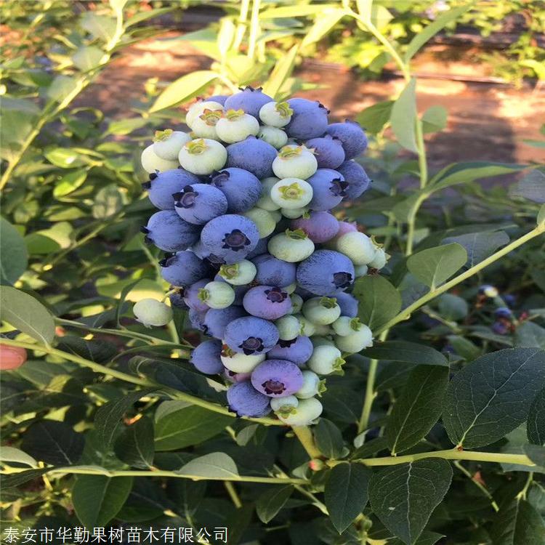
1. Does the blueberry cluster surpass 1 inch in width? True or false?
true
2. Work out how long the blueberry cluster is. I need it in inches.
3.8 inches
3. Does the unripe white blueberry at (203, 156) fit in 1 inch of space side to side? True or false?
true
4. For the green stem at (163, 472) and the blueberry cluster, which is farther from the camera?
the green stem
5. What is the direct line distance between the blueberry cluster at (261, 244) and the ripe blue blueberry at (170, 232)? I need it in inches.
1.1 inches
